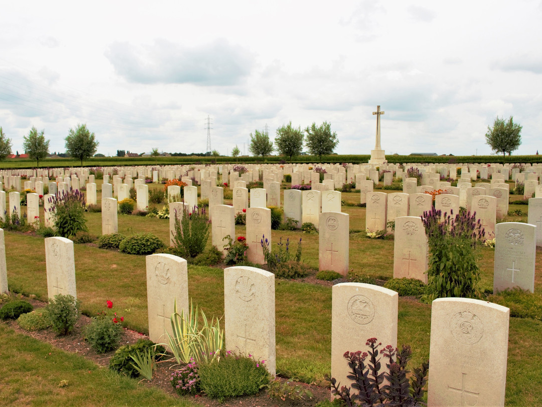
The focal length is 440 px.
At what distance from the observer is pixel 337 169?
30.7m

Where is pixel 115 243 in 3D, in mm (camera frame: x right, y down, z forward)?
(-4031, 1027, 11318)

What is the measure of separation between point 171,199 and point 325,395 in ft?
42.9

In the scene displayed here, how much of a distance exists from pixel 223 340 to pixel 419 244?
419 cm

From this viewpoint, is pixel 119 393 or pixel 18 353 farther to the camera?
pixel 18 353

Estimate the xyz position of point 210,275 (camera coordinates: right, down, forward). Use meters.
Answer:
(-1.21, 1.45, 8.71)

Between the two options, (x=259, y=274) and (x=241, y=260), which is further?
(x=241, y=260)

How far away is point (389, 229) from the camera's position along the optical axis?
1228 centimetres

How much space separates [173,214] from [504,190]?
10.8m

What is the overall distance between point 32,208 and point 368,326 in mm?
13311

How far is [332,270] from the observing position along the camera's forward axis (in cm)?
861

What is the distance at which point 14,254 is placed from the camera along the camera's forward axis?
10.8 meters

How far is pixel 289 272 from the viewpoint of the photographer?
852cm

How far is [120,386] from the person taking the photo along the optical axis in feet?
15.3

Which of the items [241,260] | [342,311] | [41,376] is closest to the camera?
[342,311]

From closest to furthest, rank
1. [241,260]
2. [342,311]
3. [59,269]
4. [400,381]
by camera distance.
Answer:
[400,381], [342,311], [59,269], [241,260]

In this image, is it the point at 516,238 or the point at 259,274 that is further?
the point at 516,238

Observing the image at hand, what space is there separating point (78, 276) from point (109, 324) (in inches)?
146

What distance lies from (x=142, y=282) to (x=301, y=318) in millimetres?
3537

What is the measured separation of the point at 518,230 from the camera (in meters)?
6.91

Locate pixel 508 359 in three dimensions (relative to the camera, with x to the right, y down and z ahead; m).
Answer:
(2.79, 1.84, 5.11)

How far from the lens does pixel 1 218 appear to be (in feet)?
48.0

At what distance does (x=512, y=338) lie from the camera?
5658 mm
